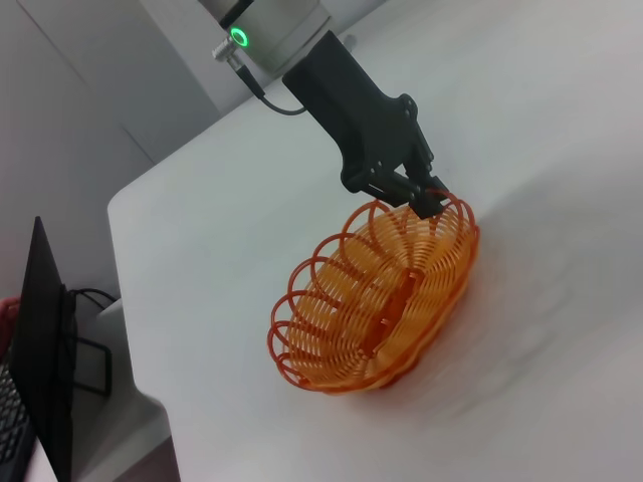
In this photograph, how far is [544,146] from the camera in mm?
552

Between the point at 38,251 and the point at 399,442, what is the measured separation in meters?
0.805

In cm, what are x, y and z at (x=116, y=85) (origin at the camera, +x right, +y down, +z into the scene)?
(-35.7, -26.4, 103.1)

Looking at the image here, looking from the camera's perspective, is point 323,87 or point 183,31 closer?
point 323,87

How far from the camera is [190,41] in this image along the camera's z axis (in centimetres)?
86.5

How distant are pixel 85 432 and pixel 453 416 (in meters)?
0.777

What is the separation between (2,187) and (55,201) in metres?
0.089

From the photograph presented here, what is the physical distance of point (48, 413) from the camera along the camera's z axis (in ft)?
3.010

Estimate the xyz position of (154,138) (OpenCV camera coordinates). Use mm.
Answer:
(-315, -189, 1107)

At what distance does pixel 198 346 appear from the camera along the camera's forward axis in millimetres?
611

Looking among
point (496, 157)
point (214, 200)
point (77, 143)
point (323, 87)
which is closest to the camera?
point (323, 87)

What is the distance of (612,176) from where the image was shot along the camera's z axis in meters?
0.495

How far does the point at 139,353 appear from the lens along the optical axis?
0.656m

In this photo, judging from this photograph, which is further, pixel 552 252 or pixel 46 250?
pixel 46 250

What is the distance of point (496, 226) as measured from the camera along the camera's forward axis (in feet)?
1.701

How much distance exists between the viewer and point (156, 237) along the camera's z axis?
2.630 feet

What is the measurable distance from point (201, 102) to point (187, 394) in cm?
65.4

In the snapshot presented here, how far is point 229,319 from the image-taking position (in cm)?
61.5

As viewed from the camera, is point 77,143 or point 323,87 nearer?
point 323,87

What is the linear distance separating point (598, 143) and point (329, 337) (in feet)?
0.931

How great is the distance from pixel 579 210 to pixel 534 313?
0.100 m

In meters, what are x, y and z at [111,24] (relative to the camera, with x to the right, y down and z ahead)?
(-0.343, -0.345, 0.971)

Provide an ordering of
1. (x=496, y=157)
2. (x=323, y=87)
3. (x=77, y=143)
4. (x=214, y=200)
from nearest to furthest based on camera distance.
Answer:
1. (x=323, y=87)
2. (x=496, y=157)
3. (x=214, y=200)
4. (x=77, y=143)
